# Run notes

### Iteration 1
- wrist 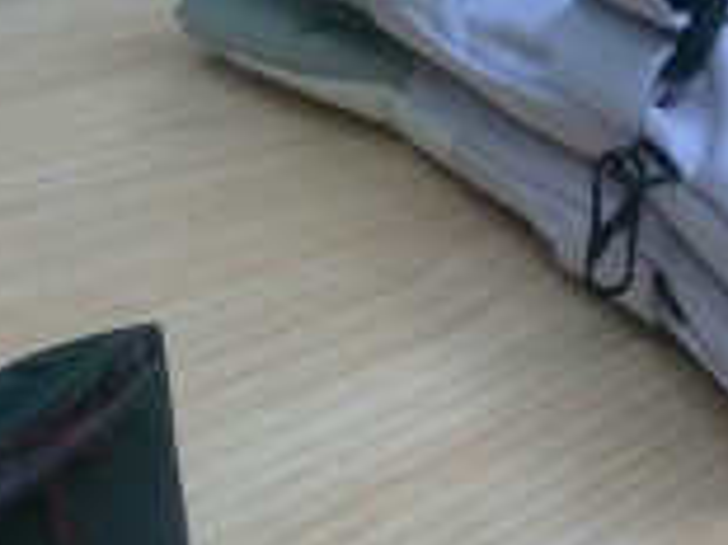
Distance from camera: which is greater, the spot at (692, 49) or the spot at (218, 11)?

spot at (218, 11)

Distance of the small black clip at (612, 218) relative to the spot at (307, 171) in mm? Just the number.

105

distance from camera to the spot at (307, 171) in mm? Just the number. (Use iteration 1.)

263


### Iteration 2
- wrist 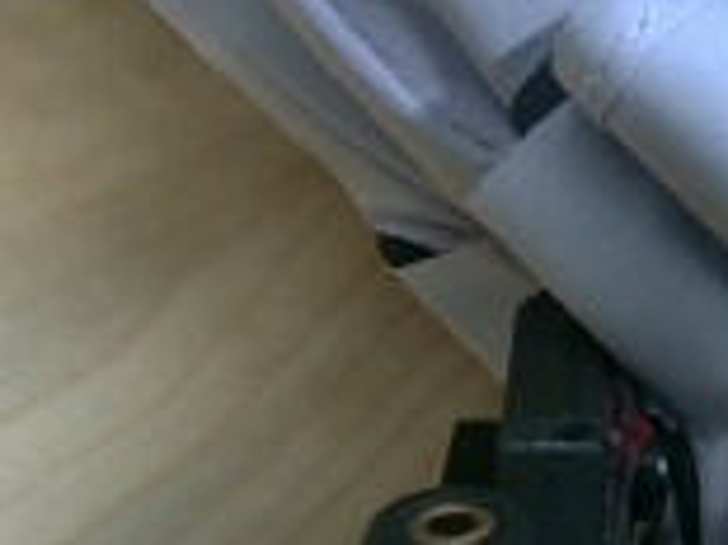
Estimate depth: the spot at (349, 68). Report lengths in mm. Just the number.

91

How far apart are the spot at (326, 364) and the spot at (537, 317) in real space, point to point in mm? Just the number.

70


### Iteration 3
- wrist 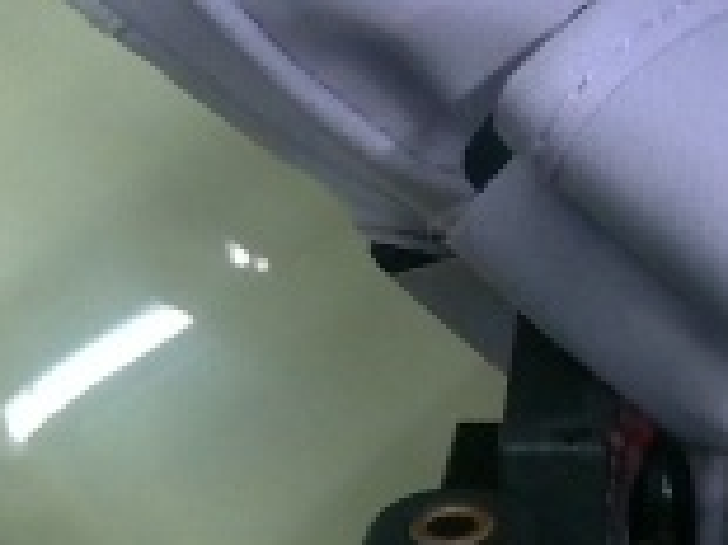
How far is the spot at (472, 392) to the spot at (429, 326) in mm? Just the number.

18

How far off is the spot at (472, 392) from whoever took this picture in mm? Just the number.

235

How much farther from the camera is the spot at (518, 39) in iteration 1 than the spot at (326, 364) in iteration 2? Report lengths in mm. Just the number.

35

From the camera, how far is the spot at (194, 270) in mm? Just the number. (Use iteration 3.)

249


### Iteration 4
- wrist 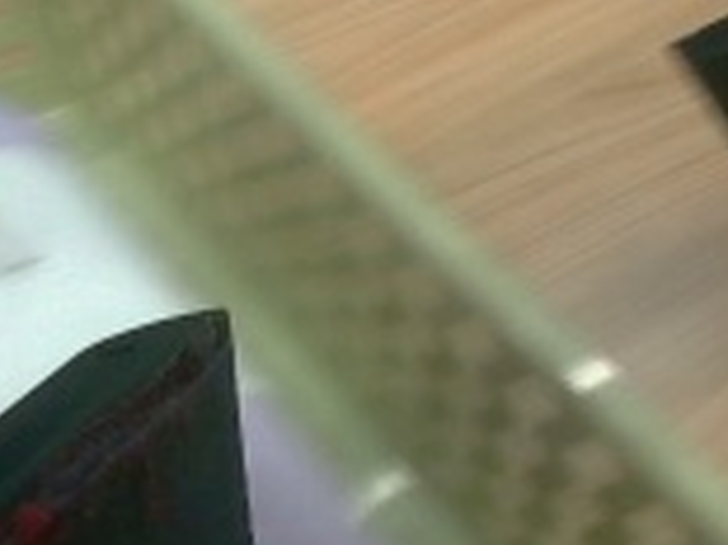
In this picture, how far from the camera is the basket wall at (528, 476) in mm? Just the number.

179

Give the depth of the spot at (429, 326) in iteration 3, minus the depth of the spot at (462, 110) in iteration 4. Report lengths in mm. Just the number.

-67

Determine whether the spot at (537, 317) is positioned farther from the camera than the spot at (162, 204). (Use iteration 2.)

No.

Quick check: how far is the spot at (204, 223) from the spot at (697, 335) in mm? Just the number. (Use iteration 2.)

103

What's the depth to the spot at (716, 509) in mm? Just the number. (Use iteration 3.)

82

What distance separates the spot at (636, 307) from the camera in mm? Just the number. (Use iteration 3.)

78

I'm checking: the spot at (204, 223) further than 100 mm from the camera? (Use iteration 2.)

Yes.

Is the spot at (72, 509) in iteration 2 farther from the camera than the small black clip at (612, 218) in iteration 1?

No.

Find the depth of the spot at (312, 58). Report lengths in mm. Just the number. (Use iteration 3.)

92

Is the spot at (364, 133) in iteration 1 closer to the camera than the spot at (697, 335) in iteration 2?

No.

